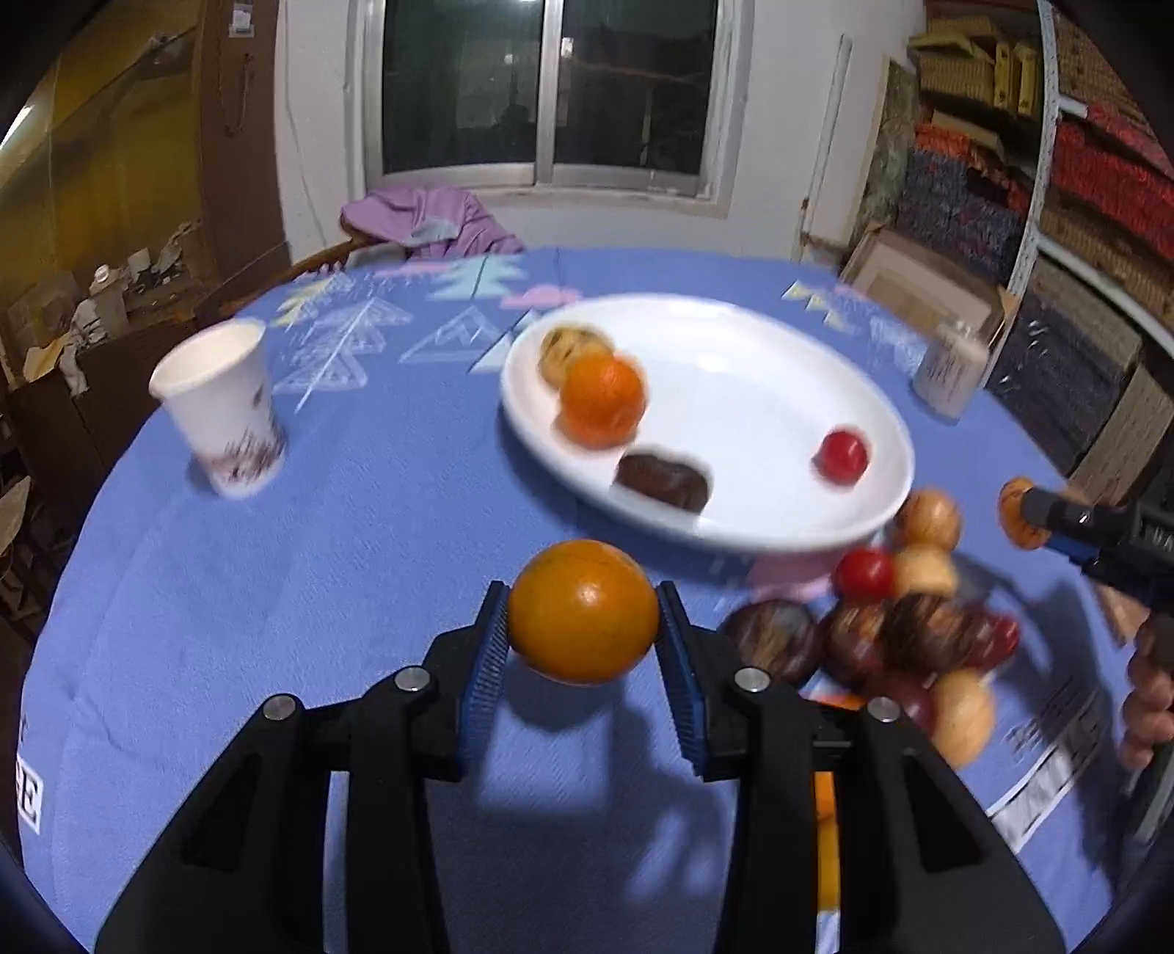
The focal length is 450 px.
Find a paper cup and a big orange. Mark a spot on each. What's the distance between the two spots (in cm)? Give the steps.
Paper cup: at (210, 382), depth ≈ 15.8 cm
Big orange: at (585, 617), depth ≈ 9.6 cm
Difference in the image plane ≈ 19.4 cm
Depth difference = 15.8 − 9.6 = 6.2 cm
Straight-line distance = √(difference in the image plane² + depth difference²) = √(19.4² + 6.2²) = 20.4 cm
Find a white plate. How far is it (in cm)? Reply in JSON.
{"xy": [743, 395], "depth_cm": 29.9}
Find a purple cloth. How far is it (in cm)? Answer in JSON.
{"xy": [438, 223], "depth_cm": 86.9}
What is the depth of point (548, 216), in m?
1.177
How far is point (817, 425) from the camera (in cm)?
28.0
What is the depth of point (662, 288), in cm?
44.9
